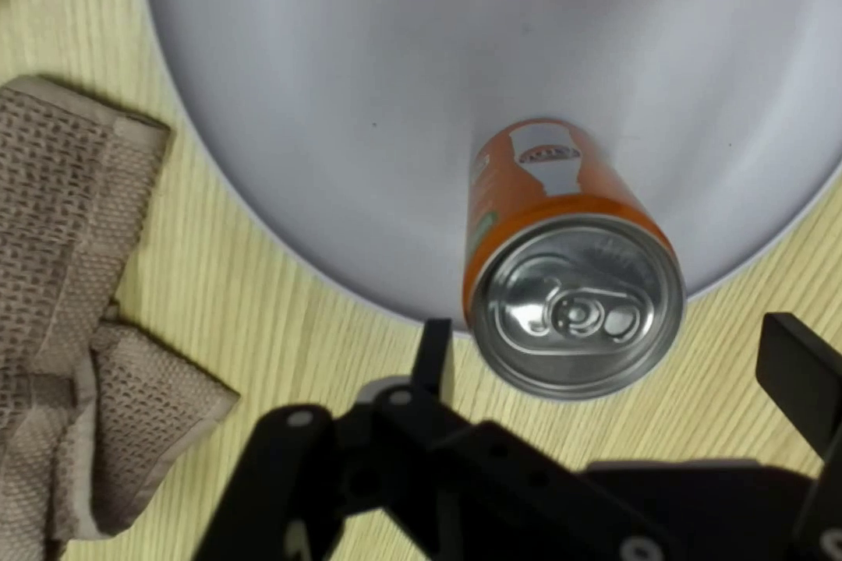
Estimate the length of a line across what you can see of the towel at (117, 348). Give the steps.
Real size ≈ 18.6 cm
Edge pixels: (117, 105), (117, 534)
Apparent size = 534 - 105 = 429 px
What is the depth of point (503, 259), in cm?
13.6
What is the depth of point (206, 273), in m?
0.25
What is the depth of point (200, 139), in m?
0.21
